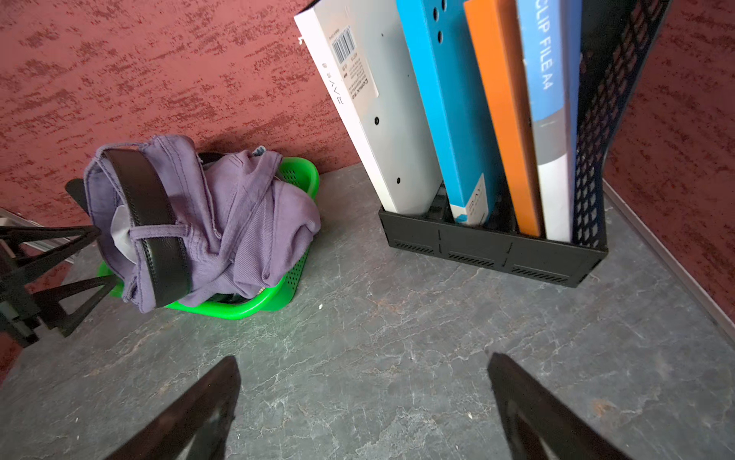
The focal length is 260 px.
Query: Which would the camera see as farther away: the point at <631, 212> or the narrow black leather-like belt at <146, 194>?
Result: the point at <631, 212>
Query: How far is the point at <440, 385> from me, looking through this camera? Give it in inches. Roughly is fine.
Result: 12 in
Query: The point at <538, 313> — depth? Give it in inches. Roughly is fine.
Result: 13 in
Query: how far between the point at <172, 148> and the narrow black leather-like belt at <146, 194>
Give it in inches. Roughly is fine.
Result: 3 in
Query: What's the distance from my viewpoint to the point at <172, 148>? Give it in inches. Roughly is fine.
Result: 13 in
